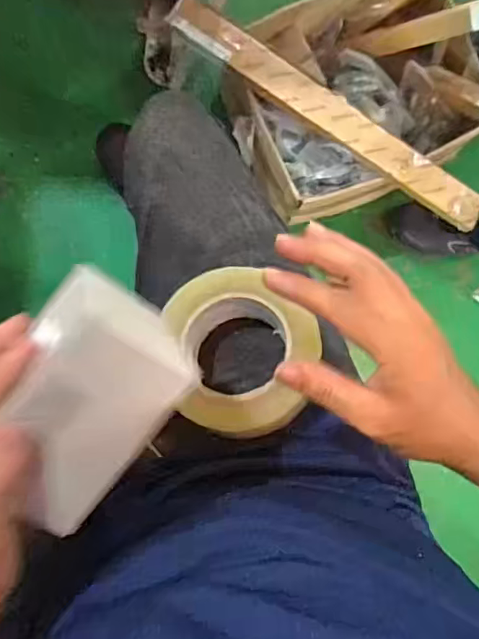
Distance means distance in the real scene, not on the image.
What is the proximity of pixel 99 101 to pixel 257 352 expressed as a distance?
3.193 ft

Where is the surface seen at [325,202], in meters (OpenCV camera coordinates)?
(0.154, -0.208, 1.018)

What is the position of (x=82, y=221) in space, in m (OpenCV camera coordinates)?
(-0.311, -0.195, 1.173)

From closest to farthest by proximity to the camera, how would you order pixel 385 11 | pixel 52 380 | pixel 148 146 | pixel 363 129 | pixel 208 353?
pixel 52 380 < pixel 208 353 < pixel 148 146 < pixel 363 129 < pixel 385 11

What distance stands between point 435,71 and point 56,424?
1.059m

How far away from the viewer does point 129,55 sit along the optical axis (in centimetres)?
121.7

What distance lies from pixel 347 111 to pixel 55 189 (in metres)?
0.572

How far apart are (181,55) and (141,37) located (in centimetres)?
10.0

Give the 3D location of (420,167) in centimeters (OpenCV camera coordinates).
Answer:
(31.9, -26.6, 99.8)

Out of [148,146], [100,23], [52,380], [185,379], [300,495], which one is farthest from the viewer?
[100,23]

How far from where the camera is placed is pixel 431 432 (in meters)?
0.332

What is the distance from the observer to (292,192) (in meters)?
1.020

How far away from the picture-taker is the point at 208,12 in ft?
3.158

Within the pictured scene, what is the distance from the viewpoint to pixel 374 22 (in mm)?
1112

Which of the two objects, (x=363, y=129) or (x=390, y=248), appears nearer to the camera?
(x=363, y=129)

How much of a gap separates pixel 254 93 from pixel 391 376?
808 millimetres

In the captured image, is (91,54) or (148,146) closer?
(148,146)

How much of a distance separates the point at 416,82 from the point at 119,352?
1.012 m

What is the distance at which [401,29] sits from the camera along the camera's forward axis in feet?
3.598

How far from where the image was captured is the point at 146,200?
0.567 m

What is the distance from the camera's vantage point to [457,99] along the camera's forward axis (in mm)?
1069

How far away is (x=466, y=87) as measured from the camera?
3.509 ft

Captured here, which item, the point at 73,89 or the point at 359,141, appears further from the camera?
the point at 73,89
